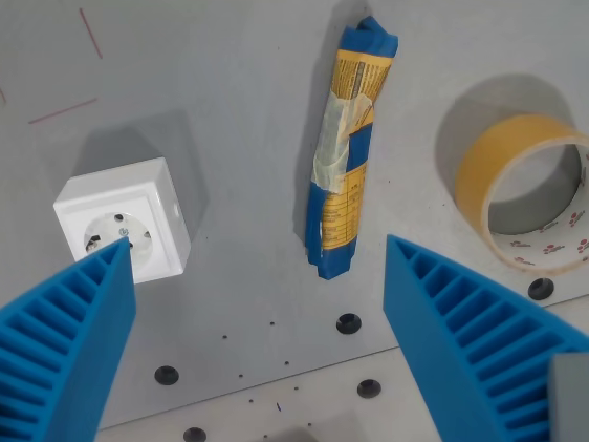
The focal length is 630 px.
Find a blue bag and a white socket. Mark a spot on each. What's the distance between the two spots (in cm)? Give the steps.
Blue bag: at (346, 148), depth ~ 36.8 cm
White socket: at (126, 222), depth ~ 38.1 cm
Offset across the image ~ 13.7 cm
Depth offset = 38.1 - 36.8 = 1.3 cm
Straight-line distance = sqrt(offset across the image**2 + depth offset**2) = sqrt(13.7**2 + 1.3**2) = 13.8 cm
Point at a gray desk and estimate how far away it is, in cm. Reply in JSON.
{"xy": [233, 117], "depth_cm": 39.2}
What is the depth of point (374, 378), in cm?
48.1
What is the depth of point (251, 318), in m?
0.456
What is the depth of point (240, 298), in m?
0.449
